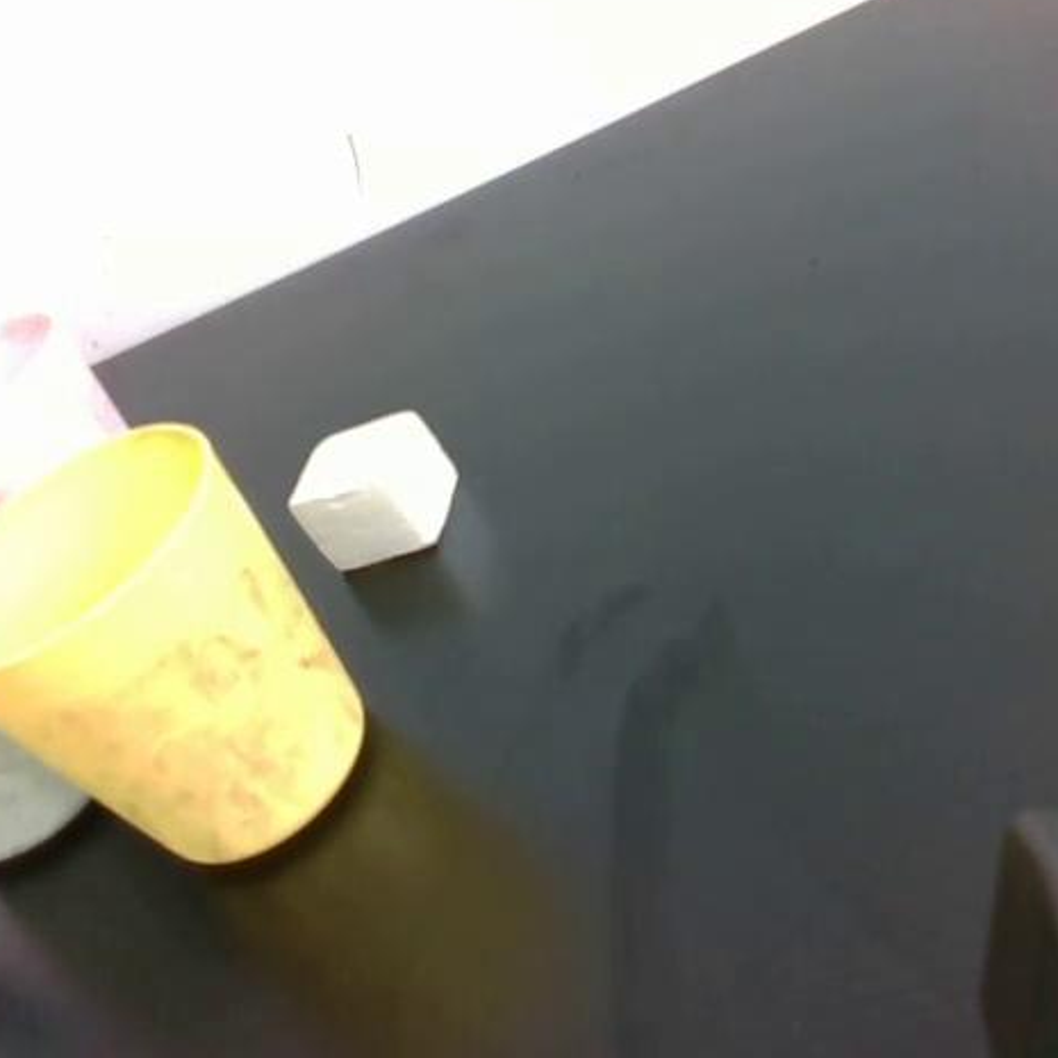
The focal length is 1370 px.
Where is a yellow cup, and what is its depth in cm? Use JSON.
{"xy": [121, 620], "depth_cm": 23.1}
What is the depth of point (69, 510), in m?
0.288
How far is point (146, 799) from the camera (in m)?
0.262
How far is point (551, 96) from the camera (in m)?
0.579
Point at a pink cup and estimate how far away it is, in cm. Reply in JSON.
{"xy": [10, 403], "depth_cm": 40.5}
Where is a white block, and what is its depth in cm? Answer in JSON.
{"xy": [374, 490], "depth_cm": 31.8}
